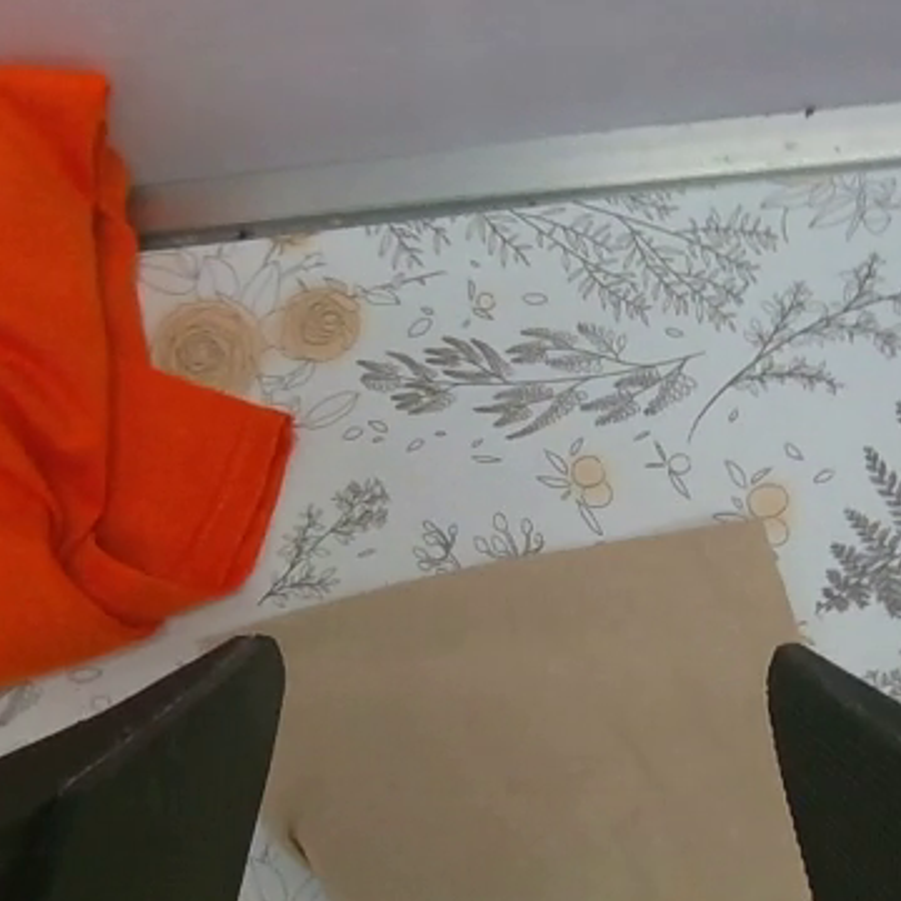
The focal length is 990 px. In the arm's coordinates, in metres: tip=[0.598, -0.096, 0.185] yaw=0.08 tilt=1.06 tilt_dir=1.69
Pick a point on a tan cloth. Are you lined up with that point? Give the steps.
Tan cloth: at (526, 792)
Going straight down, the gripper lands at: (553, 696)
Gap right in the picture ≈ -0.008 m
Gap up in the picture ≈ -0.029 m
Picture right, in the arm's axes = (cos(yaw), sin(yaw)) = (cos(0.08), sin(0.08)) = (0.997, 0.080)
Picture up, in the arm's axes = (-sin(yaw), cos(yaw)) = (-0.080, 0.997)
Move = gap right × picture right + gap up × picture up = -0.008 × (0.997, 0.080) + (-0.029) × (-0.080, 0.997) = (-0.006, -0.030) m
Target = tip + move = (0.598, -0.096) + (-0.006, -0.030) = (0.592, -0.126) m
Distance to move = √((-0.006)² + (-0.030)²) = 0.031 m
Lined up (within 0.02 m)? 0.031 ≥ 0.02, so no
